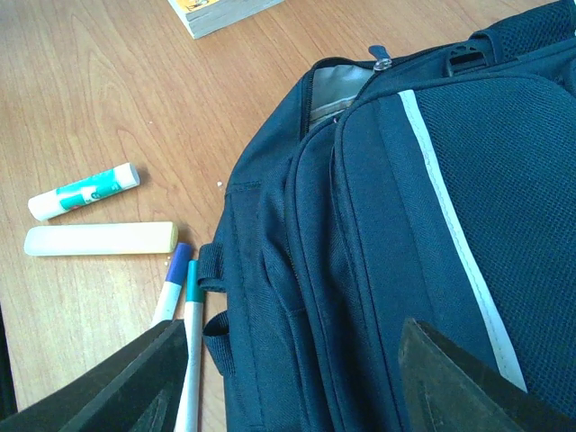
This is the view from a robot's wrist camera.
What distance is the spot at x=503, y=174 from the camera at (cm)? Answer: 19.8 cm
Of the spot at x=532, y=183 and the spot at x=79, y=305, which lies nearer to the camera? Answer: The spot at x=532, y=183
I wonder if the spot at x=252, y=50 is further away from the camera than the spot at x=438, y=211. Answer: Yes
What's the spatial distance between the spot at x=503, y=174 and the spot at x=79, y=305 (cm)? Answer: 29.6 cm
